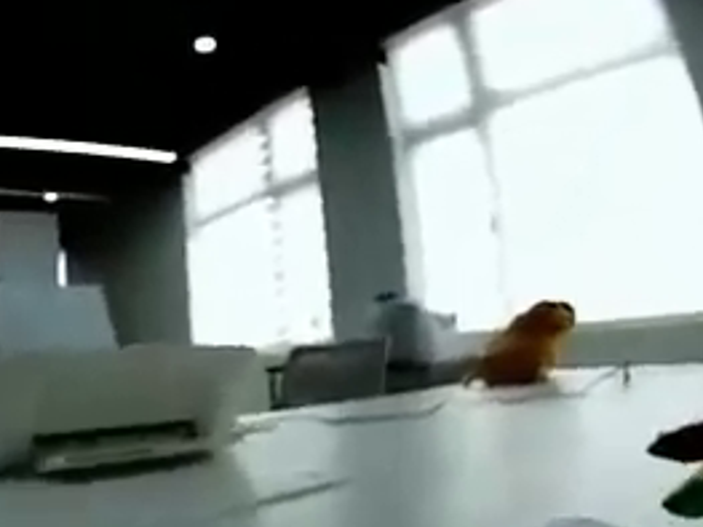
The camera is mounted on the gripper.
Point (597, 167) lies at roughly two hundred forty-two centimetres from the camera.
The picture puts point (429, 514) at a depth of forty centimetres.
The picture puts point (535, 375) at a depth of one hundred fifty-nine centimetres.
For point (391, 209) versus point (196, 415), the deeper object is point (391, 209).
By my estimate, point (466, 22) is two hundred ninety-four centimetres from the camera.
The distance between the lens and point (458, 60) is two hundred ninety-eight centimetres.
